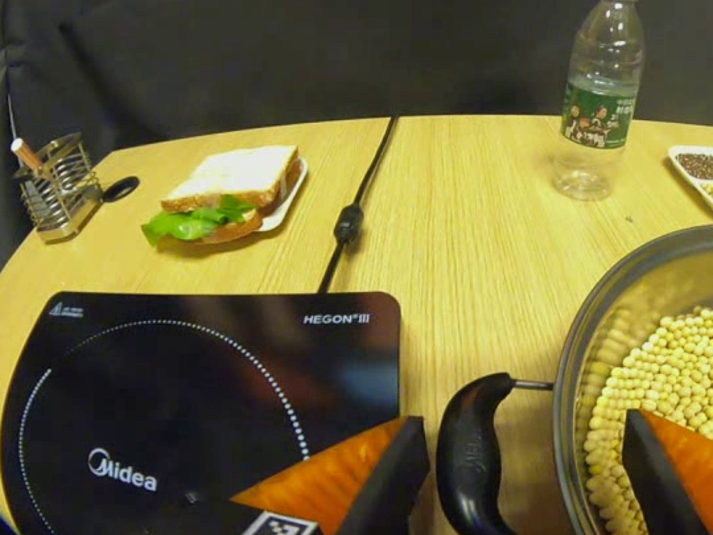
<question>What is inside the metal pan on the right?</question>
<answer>Lots of round, pale yellow beans are in the pan.</answer>
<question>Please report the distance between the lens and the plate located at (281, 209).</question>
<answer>37.5 cm</answer>
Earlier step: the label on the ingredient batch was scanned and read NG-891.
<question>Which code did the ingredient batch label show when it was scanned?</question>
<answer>The batch label read NG-891.</answer>
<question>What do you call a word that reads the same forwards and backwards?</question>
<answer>It is called a palindrome.</answer>
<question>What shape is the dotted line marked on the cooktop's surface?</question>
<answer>The dotted line forms a circle.</answer>
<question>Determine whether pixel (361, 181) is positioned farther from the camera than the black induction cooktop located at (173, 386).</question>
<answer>Yes</answer>
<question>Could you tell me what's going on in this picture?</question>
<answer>A gripper with orange fingers is over a wooden table that holds a black Midea cooktop, a sandwich, a plastic bottle and a pan of pale yellow beans.</answer>
